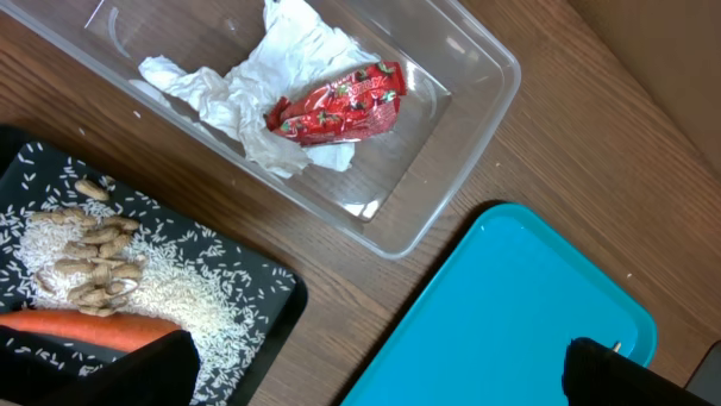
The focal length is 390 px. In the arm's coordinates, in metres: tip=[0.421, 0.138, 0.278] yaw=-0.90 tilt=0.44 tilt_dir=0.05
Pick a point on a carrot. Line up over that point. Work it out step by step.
Carrot: at (123, 332)
Where the gripper would land: (303, 221)
Offset right in the picture ≈ -0.151 m
Offset up in the picture ≈ -0.089 m
Picture right, in the arm's axes = (cos(yaw), sin(yaw)) = (cos(-0.90), sin(-0.90)) = (0.622, -0.783)
Picture up, in the arm's axes = (-sin(yaw), cos(yaw)) = (0.783, 0.622)
Move = offset right × picture right + offset up × picture up = -0.151 × (0.622, -0.783) + (-0.089) × (0.783, 0.622) = (-0.164, 0.063) m
Target = tip + move = (0.421, 0.138) + (-0.164, 0.063) = (0.257, 0.201) m
Distance to move = √((-0.164)² + 0.063²) = 0.176 m
Lined up before the move (within 0.02 m)? 0.176 ≥ 0.02, so no
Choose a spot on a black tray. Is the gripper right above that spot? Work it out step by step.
Black tray: at (281, 307)
Where the gripper would land: (303, 221)
Offset right in the picture ≈ -0.022 m
Offset up in the picture ≈ -0.082 m
Picture right, in the arm's axes = (cos(yaw), sin(yaw)) = (cos(-0.90), sin(-0.90)) = (0.622, -0.783)
Picture up, in the arm's axes = (-sin(yaw), cos(yaw)) = (0.783, 0.622)
Move = offset right × picture right + offset up × picture up = -0.022 × (0.622, -0.783) + (-0.082) × (0.783, 0.622) = (-0.078, -0.034) m
Target = tip + move = (0.421, 0.138) + (-0.078, -0.034) = (0.343, 0.104) m
Distance to move = √((-0.078)² + (-0.034)²) = 0.085 m
Lined up (within 0.02 m)? 0.085 ≥ 0.02, so no
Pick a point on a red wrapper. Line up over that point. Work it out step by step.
Red wrapper: at (348, 111)
Where the gripper would land: (303, 221)
Offset right in the picture ≈ 0.033 m
Offset up in the picture ≈ 0.094 m
Picture right, in the arm's axes = (cos(yaw), sin(yaw)) = (cos(-0.90), sin(-0.90)) = (0.622, -0.783)
Picture up, in the arm's axes = (-sin(yaw), cos(yaw)) = (0.783, 0.622)
Move = offset right × picture right + offset up × picture up = 0.033 × (0.622, -0.783) + 0.094 × (0.783, 0.622) = (0.094, 0.033) m
Target = tip + move = (0.421, 0.138) + (0.094, 0.033) = (0.515, 0.171) m
Distance to move = √(0.094² + 0.033²) = 0.100 m
Lined up before the move (within 0.02 m)? 0.100 ≥ 0.02, so no
